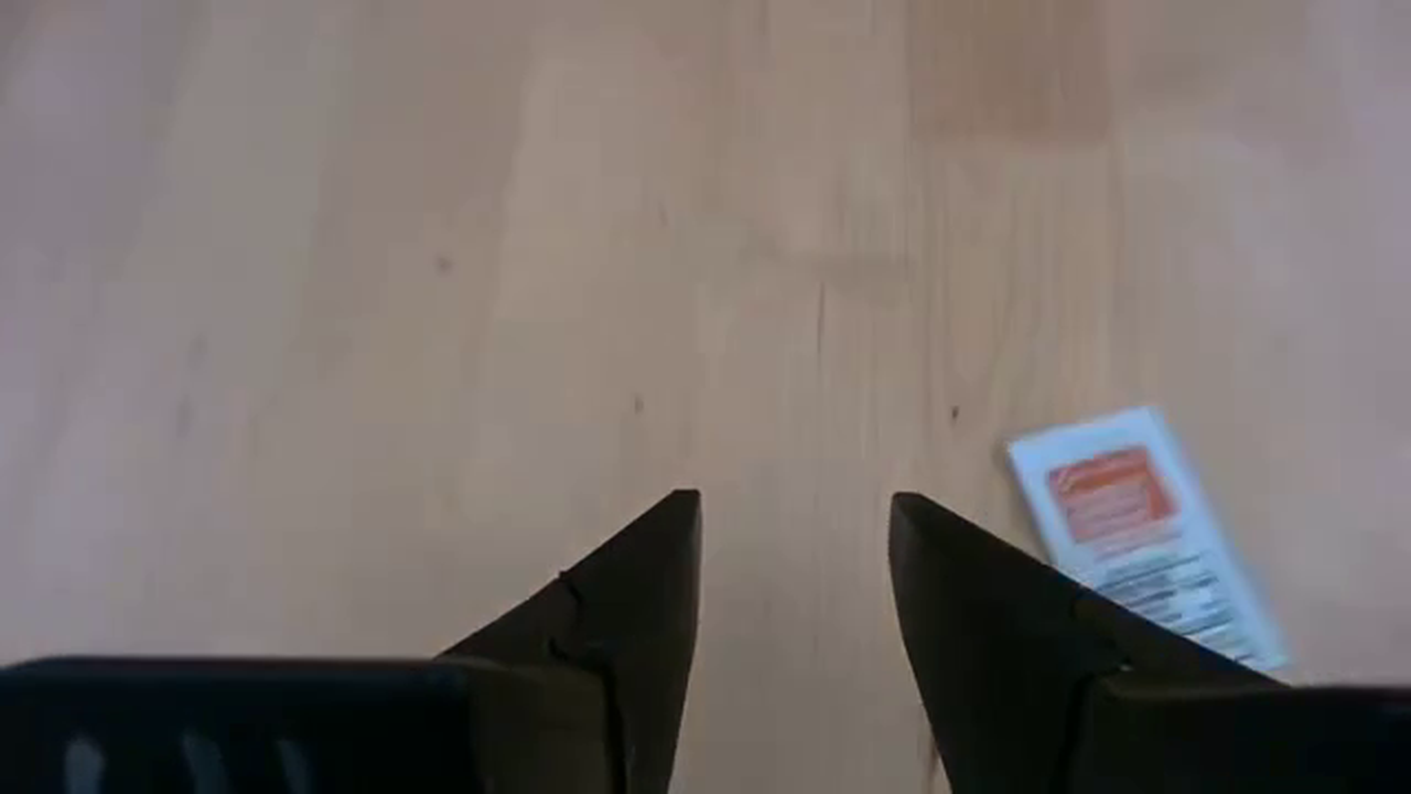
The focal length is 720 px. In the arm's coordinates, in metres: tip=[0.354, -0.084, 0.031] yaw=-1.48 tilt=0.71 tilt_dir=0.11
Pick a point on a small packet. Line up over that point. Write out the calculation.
Small packet: at (1125, 517)
Spot straight below the gripper: (764, 565)
Gap right in the image: about 0.075 m
Gap up in the image: about 0.009 m
Image right, in the arm's axes = (cos(yaw), sin(yaw)) = (cos(-1.48), sin(-1.48)) = (0.091, -0.996)
Image up, in the arm's axes = (-sin(yaw), cos(yaw)) = (0.996, 0.091)
Move = gap right * image right + gap up * image up = 0.075 * (0.091, -0.996) + 0.009 * (0.996, 0.091) = (0.016, -0.074) m
Goal = tip + move = (0.354, -0.084) + (0.016, -0.074) = (0.370, -0.158) m
Distance to move = sqrt(0.016^2 + (-0.074)^2) = 0.076 m
Already lined up (within 0.02 m)? 0.076 >= 0.02, so no
